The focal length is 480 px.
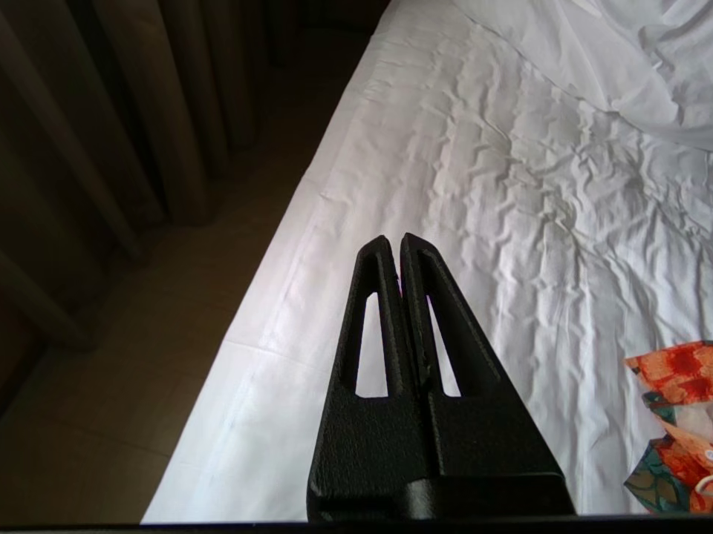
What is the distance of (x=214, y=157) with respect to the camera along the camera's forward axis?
144.3cm

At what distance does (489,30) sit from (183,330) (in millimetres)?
1061

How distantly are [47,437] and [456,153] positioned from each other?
1.127 metres

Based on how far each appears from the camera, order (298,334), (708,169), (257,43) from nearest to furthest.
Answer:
1. (298,334)
2. (708,169)
3. (257,43)

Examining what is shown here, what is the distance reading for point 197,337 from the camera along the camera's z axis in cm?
127.1

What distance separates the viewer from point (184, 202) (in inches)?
54.48

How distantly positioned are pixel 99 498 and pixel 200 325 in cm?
45.9

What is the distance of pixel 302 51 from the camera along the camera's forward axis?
6.464 feet

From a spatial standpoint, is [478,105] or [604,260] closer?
[604,260]

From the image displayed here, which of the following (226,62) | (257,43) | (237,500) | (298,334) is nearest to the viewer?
(237,500)

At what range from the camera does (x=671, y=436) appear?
596 millimetres

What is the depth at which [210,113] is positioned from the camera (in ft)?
4.285

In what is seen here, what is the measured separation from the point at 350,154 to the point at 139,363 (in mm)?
803

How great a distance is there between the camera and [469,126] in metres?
0.914

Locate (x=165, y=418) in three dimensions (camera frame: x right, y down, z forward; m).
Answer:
(-0.469, 0.371, 1.154)

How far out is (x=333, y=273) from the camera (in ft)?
2.353

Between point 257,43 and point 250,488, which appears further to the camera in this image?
point 257,43

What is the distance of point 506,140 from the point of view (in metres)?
0.902

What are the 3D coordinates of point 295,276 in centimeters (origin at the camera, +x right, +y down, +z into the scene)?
(-9.3, 1.3, 71.1)

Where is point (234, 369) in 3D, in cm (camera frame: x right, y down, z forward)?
(-16.2, 13.5, 62.5)

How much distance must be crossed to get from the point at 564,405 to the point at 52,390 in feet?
3.853

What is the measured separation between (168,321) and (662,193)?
3.878 ft

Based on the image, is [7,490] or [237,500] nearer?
[237,500]
